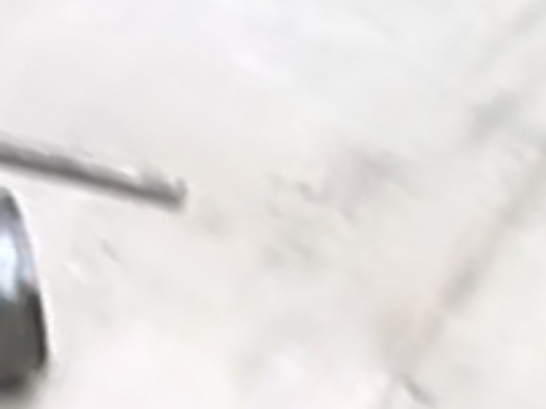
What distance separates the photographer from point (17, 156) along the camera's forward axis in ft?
5.118

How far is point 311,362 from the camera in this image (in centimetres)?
144.5

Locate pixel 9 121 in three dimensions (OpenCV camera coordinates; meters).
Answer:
(-0.232, -0.073, 1.592)

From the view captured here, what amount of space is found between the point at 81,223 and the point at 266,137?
0.211m

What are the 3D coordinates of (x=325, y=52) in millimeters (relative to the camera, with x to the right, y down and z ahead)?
(50, -147, 1757)

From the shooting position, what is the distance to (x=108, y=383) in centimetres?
138.2

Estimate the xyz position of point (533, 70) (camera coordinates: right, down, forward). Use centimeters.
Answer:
(26.3, -13.5, 184.8)

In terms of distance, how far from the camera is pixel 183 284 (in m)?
1.496

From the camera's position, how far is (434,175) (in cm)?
163.9

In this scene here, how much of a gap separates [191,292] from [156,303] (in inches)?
1.41

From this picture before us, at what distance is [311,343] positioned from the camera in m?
1.456

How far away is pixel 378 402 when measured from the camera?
1.408 metres

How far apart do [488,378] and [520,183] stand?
25.5 cm

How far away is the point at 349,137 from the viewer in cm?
167.1

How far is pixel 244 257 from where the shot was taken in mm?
1534

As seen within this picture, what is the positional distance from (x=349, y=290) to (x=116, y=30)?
1.228 ft
